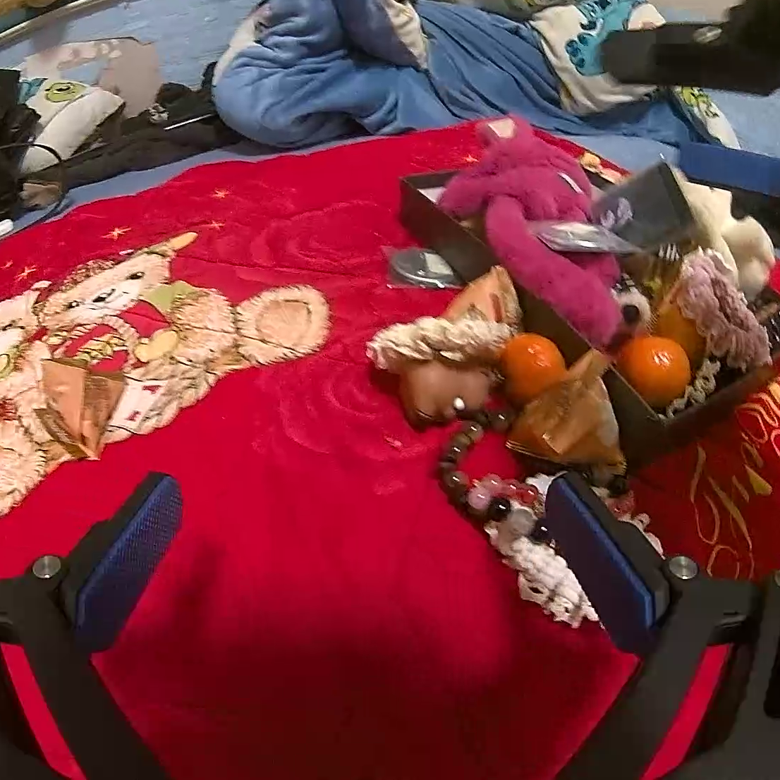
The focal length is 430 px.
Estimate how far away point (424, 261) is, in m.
0.32
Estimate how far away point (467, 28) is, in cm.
70.3
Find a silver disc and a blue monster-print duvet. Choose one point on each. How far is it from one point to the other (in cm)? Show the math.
Silver disc: at (419, 269), depth ≈ 31.2 cm
Blue monster-print duvet: at (348, 39), depth ≈ 65.5 cm
Offset across the image ≈ 51.8 cm
Depth offset = 65.5 − 31.2 = 34.3 cm
Straight-line distance = √(offset across the image² + depth offset²) = √(51.8² + 34.3²) = 62.1 cm
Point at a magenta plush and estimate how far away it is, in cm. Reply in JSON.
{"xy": [539, 230], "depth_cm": 23.6}
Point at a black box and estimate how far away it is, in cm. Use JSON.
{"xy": [637, 420], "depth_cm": 15.5}
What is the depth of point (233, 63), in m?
0.64
